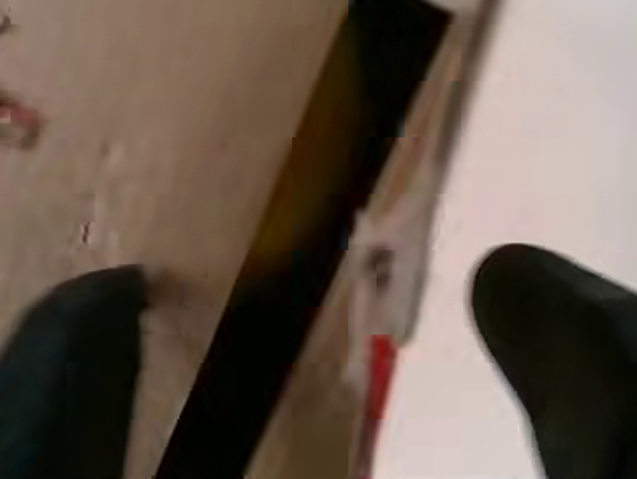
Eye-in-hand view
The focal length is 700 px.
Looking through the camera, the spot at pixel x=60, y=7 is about 3.9 in away.
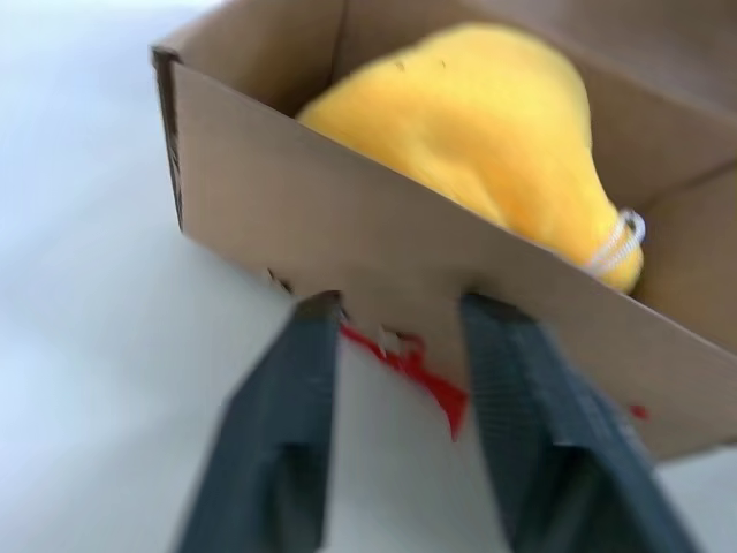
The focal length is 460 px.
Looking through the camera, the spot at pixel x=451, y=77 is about 4.6 in away.
